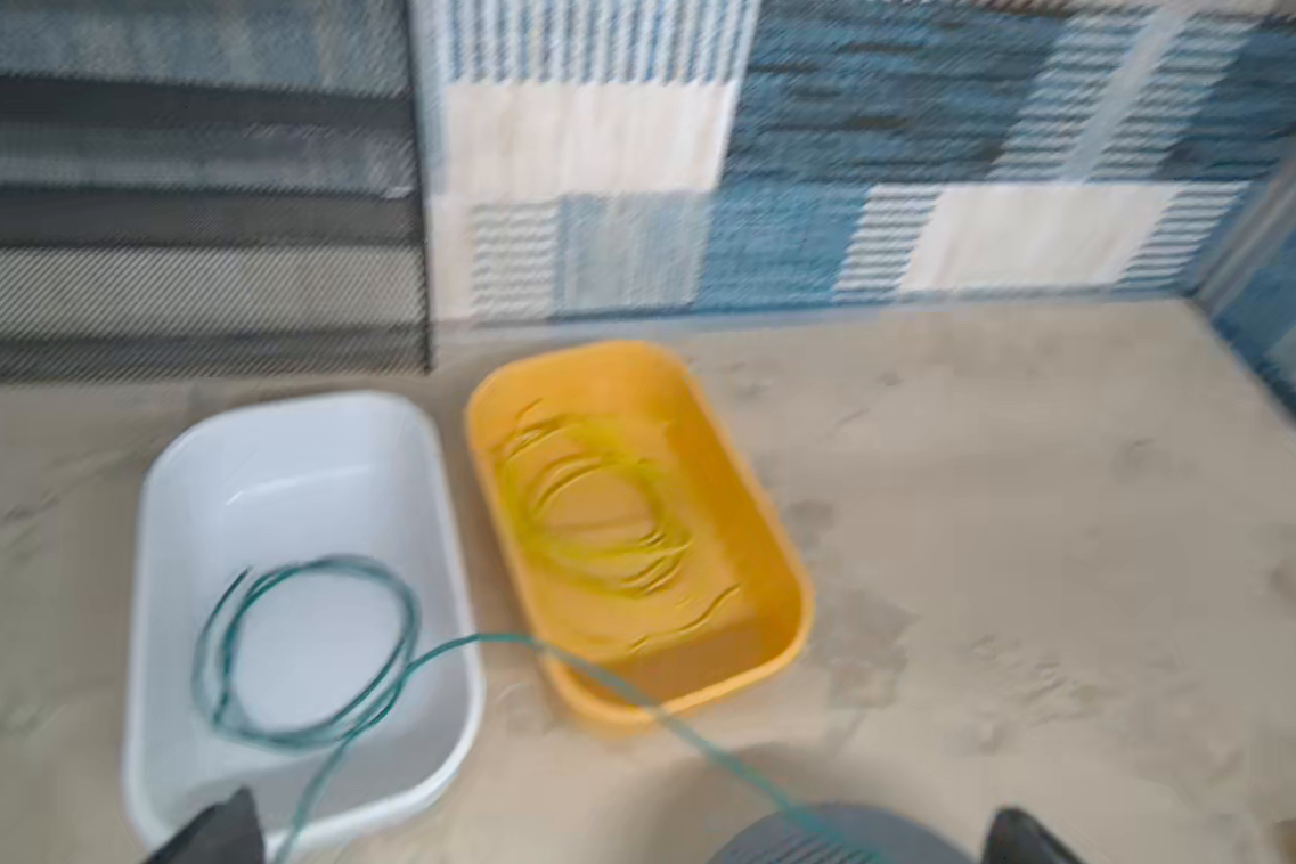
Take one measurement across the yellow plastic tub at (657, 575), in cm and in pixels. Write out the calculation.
True size ≈ 24.1 cm
Edge pixels: (563, 351), (710, 701)
Size in pixels = √((710 - 563)² + (701 - 351)²) = 380 px
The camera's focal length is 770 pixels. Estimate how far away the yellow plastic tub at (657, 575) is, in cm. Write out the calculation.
Depth = focal length · true size / size in pixels = 770 · 24.1 / 380 = 48.8 cm
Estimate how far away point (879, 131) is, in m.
0.617
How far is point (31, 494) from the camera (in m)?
0.501
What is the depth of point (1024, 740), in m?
0.480
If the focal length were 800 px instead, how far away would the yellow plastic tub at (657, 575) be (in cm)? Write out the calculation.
Depth = focal length · true size / size in pixels = 800 · 24.1 / 380 = 50.7 cm
